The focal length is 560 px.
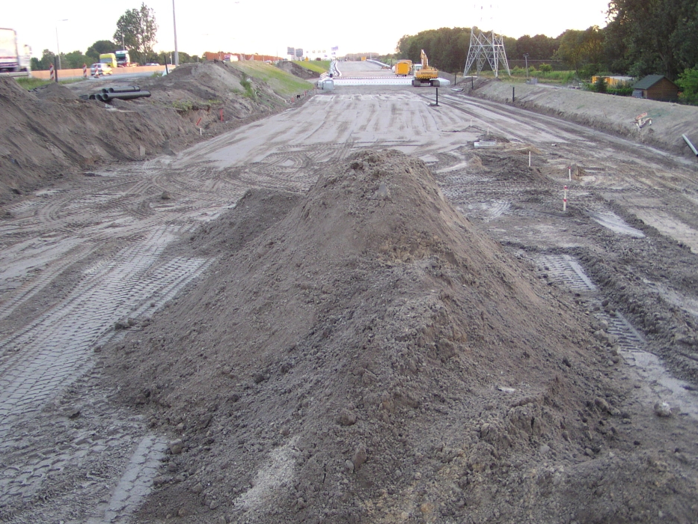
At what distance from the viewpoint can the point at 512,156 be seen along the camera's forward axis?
20007 mm

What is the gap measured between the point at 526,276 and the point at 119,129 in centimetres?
1909

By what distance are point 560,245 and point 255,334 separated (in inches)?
303

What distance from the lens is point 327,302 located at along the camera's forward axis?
6.53 m

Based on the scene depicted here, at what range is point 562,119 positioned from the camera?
31.2 metres

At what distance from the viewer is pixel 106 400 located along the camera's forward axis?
21.9ft

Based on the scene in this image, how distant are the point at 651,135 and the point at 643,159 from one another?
4327 mm

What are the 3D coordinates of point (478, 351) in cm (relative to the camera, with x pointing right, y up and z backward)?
(137, -95, -591)

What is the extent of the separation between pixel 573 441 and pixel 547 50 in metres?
82.4

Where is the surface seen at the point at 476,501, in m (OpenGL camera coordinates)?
(1.00, -1.87, -4.33)

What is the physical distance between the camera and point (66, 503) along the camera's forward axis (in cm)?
510

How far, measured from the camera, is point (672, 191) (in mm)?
16036

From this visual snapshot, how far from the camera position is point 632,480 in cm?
403

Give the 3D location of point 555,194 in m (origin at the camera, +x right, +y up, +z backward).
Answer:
(5.87, 1.92, -15.96)

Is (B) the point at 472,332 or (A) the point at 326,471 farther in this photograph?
(B) the point at 472,332

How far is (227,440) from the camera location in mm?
5450

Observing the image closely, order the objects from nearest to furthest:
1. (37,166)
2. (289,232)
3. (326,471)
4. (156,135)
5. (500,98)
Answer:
(326,471), (289,232), (37,166), (156,135), (500,98)

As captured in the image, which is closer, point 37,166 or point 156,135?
point 37,166

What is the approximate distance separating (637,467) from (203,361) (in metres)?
4.62

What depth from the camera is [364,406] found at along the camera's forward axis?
497cm

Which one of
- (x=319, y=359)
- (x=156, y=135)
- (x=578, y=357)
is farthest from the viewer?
(x=156, y=135)

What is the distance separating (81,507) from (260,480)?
1717 millimetres

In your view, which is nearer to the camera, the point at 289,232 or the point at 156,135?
the point at 289,232
